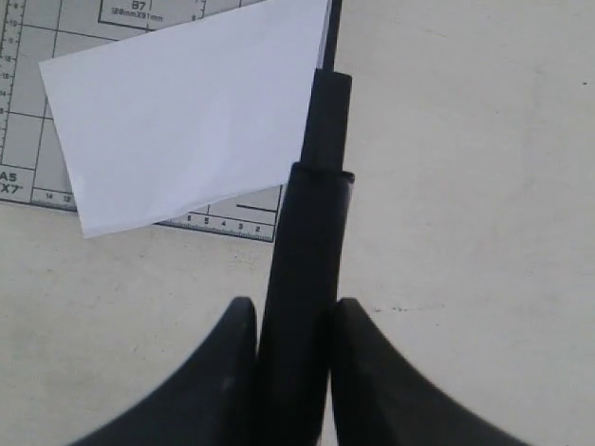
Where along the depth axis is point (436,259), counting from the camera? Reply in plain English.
The camera is separated from point (436,259) by 31.3 cm.
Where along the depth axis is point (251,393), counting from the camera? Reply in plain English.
The camera is separated from point (251,393) by 7.5 cm.
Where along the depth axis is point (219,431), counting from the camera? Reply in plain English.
The camera is separated from point (219,431) by 6.6 cm.
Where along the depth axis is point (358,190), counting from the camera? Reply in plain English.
The camera is separated from point (358,190) by 31.1 cm.
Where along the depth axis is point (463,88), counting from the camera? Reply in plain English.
The camera is separated from point (463,88) by 30.7 cm.
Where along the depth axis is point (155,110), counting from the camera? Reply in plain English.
The camera is separated from point (155,110) by 27.1 cm.
